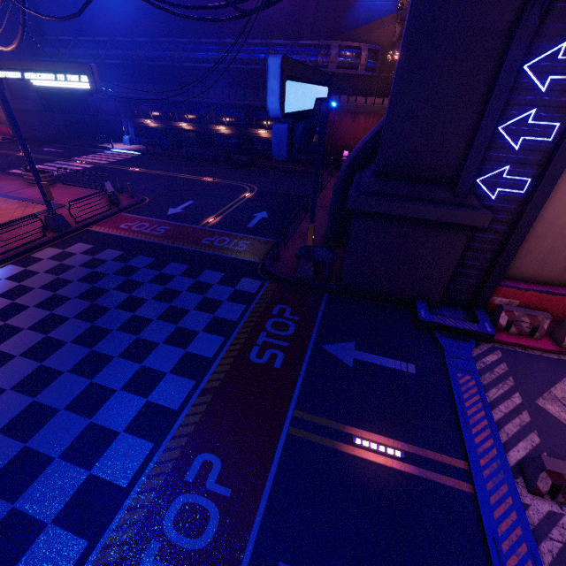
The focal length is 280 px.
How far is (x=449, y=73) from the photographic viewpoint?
25.7 ft

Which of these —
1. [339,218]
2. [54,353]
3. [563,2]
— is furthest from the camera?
[339,218]

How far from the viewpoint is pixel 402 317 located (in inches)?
426

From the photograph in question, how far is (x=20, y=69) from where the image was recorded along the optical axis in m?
11.0

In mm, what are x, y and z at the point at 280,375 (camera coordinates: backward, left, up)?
(-8383, 65, -2738)

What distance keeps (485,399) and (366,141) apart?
10.5 metres

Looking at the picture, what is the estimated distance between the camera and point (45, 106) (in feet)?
37.8

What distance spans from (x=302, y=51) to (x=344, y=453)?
3276 cm

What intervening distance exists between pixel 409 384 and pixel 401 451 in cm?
216

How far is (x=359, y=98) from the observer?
27766 millimetres

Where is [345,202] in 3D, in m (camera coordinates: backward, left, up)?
(-14.05, -3.09, 3.97)

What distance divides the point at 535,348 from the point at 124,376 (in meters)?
13.3

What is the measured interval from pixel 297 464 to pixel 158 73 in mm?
40449

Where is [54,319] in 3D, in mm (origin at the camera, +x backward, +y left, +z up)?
(-9867, 7971, -1280)

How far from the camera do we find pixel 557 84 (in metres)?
7.32

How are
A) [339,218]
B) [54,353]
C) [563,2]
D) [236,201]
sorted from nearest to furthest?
[563,2] < [54,353] < [339,218] < [236,201]

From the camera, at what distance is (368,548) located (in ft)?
17.3

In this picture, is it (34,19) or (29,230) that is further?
(34,19)

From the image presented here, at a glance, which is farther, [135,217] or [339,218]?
[135,217]

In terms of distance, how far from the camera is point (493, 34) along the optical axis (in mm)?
7215

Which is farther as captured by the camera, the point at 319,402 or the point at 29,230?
the point at 29,230

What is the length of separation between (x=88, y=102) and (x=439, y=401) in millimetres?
15942

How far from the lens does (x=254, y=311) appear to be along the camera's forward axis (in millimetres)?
10719
